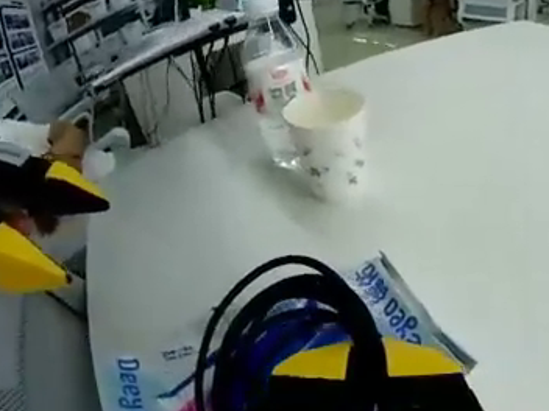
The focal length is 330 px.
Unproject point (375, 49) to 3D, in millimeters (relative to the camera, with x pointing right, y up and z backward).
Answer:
(991, 1663, -3073)

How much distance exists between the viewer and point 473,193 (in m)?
0.242

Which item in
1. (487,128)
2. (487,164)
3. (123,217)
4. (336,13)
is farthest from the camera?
(336,13)

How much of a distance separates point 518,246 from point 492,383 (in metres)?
0.109

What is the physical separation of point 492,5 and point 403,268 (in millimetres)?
2979

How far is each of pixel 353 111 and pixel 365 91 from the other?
0.756 feet

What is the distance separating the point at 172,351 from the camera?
0.205 meters

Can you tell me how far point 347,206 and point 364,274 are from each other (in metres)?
0.086

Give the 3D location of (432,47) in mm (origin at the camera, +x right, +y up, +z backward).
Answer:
(307, 327, -558)

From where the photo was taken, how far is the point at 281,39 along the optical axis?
0.266 meters

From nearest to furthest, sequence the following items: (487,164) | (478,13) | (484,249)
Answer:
(484,249) → (487,164) → (478,13)

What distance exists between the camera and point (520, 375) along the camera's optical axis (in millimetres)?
127

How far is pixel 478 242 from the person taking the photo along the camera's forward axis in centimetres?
20.6

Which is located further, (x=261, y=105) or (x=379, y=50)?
(x=379, y=50)

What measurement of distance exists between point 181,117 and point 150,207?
1.404 meters

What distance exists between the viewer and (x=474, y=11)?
211.1cm

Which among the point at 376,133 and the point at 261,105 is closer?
the point at 261,105

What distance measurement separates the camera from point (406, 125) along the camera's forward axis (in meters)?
0.351

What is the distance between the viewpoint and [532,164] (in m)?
0.243

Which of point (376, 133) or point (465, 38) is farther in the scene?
point (465, 38)

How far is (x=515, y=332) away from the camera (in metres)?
0.147

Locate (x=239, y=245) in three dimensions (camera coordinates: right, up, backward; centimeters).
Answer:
(-3.0, -3.3, -27.8)

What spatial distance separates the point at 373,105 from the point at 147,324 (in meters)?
0.370
